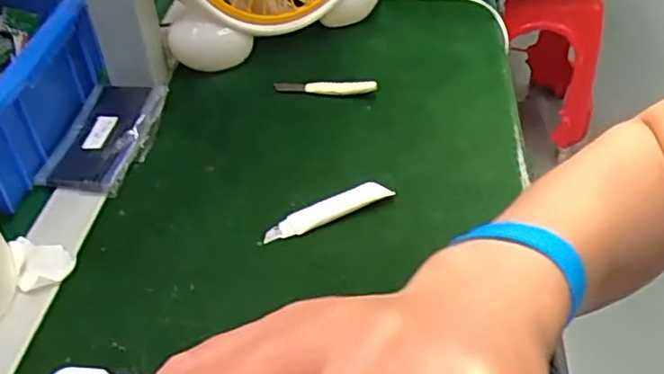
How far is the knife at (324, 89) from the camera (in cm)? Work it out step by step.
Opposite edges: (275, 89), (377, 87)
True size parallel to the image plane: about 8.7 cm
Apparent size = sqrt((377 - 275)^2 + (89 - 87)^2) = 102 px
Focal length: about 630 px
Depth = focal length * true size / apparent size = 630 * 8.7 / 102 = 53.7 cm
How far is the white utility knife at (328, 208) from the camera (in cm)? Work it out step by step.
Opposite edges: (262, 240), (386, 187)
True size parallel to the image plane: about 9.1 cm
Apparent size = sqrt((386 - 262)^2 + (240 - 187)^2) = 135 px
Depth = focal length * true size / apparent size = 630 * 9.1 / 135 = 42.5 cm
